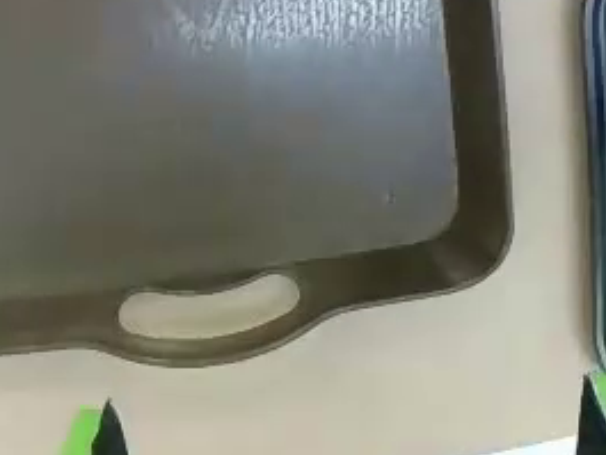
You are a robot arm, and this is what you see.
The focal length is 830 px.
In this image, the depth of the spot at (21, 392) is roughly 16 in.
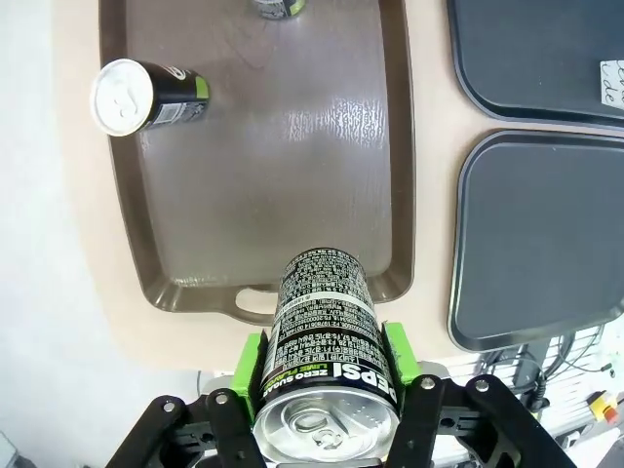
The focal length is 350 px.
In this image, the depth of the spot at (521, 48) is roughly 11 in.
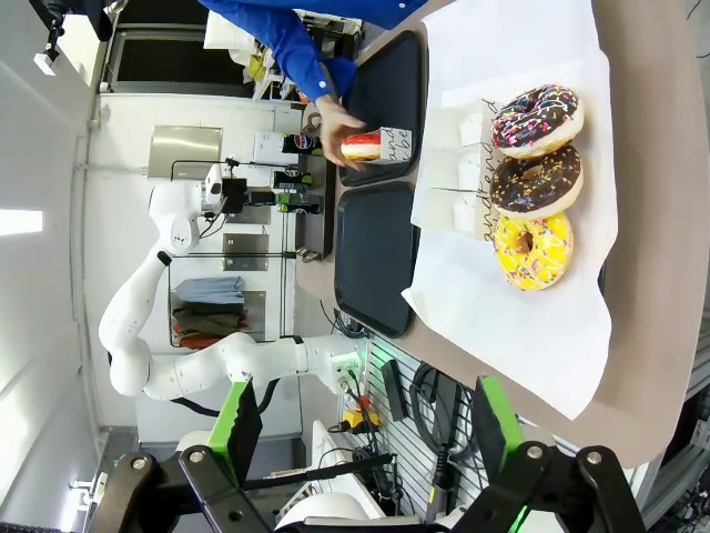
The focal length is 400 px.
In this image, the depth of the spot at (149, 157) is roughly 158 in.
